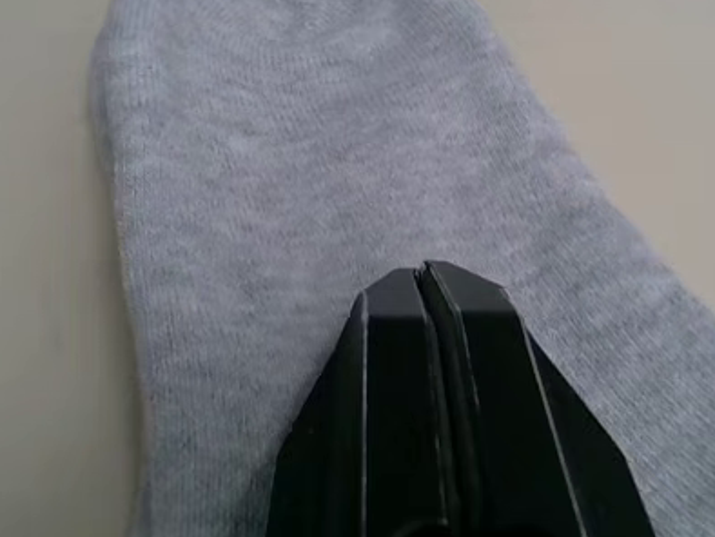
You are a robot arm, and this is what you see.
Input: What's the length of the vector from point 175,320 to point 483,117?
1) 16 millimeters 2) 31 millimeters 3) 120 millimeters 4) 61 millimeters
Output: 4)
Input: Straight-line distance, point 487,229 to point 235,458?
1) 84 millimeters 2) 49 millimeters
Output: 2)
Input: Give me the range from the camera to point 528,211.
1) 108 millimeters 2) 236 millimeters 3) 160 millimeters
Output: 1)
